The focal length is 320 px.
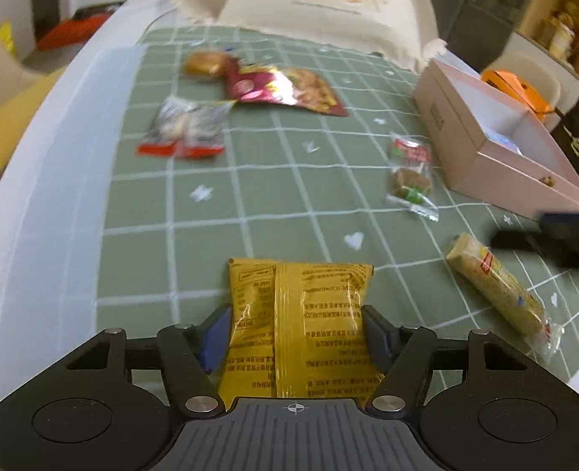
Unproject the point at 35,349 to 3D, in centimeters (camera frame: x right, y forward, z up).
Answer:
(-14.3, 12.6, -6.3)

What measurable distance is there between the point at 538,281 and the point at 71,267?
386mm

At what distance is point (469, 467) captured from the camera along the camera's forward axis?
37mm

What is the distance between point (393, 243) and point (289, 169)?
9.9cm

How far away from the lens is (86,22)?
2116 mm

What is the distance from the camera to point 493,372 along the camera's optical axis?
6.3cm

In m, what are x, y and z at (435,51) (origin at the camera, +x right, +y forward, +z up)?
(0.366, 0.641, 0.464)

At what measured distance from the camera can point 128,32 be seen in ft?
1.297

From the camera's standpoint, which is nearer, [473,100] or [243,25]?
[473,100]

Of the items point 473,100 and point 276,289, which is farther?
point 473,100

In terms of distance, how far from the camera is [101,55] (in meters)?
0.331

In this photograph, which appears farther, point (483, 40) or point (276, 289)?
point (483, 40)

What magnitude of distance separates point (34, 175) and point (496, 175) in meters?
0.414

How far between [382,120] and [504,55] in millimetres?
1309

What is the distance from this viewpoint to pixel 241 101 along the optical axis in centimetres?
29.5

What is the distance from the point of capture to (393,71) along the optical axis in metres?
0.446

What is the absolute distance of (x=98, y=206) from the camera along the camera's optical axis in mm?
193

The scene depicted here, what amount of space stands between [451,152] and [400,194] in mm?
87

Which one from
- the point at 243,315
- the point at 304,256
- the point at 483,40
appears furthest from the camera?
the point at 483,40

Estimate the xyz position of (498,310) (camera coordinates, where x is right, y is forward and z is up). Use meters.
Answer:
(0.163, 0.205, -0.059)

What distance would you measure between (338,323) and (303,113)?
0.233 m

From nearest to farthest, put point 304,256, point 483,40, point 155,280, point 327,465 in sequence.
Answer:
point 327,465
point 155,280
point 304,256
point 483,40

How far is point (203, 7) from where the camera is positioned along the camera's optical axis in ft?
1.587
